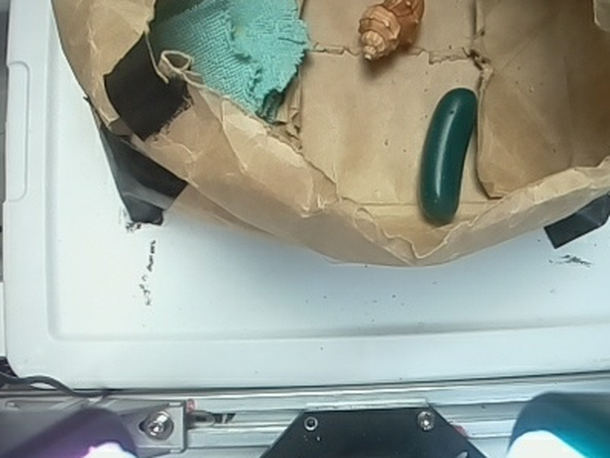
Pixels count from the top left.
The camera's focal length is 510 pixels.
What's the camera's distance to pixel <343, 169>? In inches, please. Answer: From the lens, pixel <343, 169> is about 11.3in away.
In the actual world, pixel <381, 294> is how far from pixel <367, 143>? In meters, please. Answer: A straight line from pixel <381, 294> to pixel <367, 143> would be 0.085m long.
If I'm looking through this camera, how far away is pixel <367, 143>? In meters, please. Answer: In camera coordinates, pixel <367, 143> has a depth of 0.289m.
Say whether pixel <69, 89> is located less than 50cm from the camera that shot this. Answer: yes
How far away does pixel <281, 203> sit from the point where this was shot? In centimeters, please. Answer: The z-distance from the camera to pixel <281, 203> is 16.6cm.
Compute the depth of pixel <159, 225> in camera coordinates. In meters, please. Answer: Seen from the camera, pixel <159, 225> lies at a depth of 0.284m.
